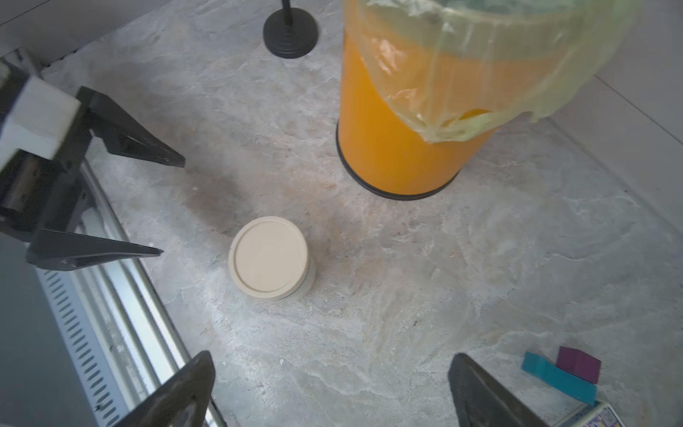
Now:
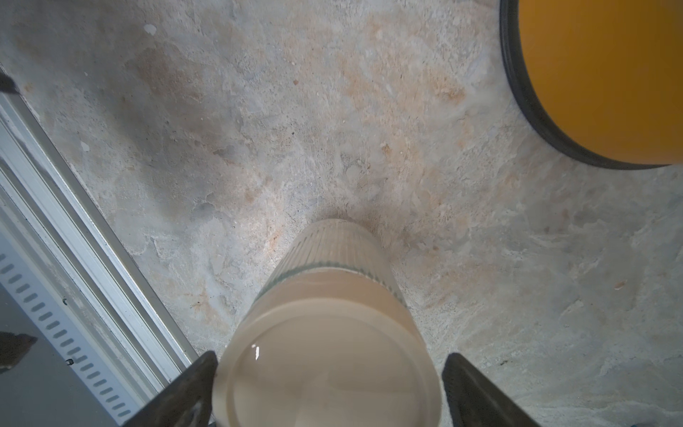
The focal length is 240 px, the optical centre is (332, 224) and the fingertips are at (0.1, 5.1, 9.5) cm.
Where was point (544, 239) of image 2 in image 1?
[400, 238]
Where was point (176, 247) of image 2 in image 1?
[195, 292]
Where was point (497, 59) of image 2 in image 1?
[345, 171]
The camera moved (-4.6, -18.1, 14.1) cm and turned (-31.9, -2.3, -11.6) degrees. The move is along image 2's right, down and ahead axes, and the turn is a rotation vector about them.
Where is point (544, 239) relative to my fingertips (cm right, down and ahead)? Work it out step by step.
Match in image 1: (400, 238)
Lens distortion: small
Without the rotation = (400, 238) rotated by (31.9, 2.3, 11.6) degrees = (430, 111)
Disparity in y = 111 - 239 = -128 px
Pixels from centre = 111 - 224 = -113 px
Depth = (focal length * move down - pixels from centre * move ahead) / disparity = (240 * (-18.1) - (-113) * 14.1) / (-128) = (-4344 - (-1593.3)) / (-128) = -2750.7 / (-128) = 21.5 cm
Right of the camera = (x - centre x) * depth / focal length = (544 - 332) * 21.5 / 240 = 19.0 cm
Down from the camera = (y - centre y) * depth / focal length = (239 - 224) * 21.5 / 240 = 1.3 cm
Offset = (right, down, depth) - fingertips = (19.0, 1.3, 21.5) - (0.1, 5.1, 9.5) = (18.9, -3.8, 12.0) cm
If I closed now, would that point be between the fingertips? no
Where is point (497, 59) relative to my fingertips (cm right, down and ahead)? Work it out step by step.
Match in image 1: (345, 171)
Lens distortion: small
Without the rotation = (345, 171) rotated by (31.9, 2.3, 11.6) degrees = (393, -3)
Disparity in x = 393 - 497 = -104 px
Pixels from centre = 393 - 332 = 61 px
Depth = (focal length * move right - pixels from centre * move ahead) / disparity = (240 * (-4.6) - 61 * 14.1) / (-104) = (-1104 - 860.1) / (-104) = -1964.1 / (-104) = 18.9 cm
Right of the camera ~ 13.1 cm
Down from the camera ~ -12.2 cm
Offset = (right, down, depth) - fingertips = (13.1, -12.2, 18.9) - (0.1, 5.1, 9.5) = (13.0, -17.3, 9.4) cm
If I closed now, would that point be between the fingertips? no
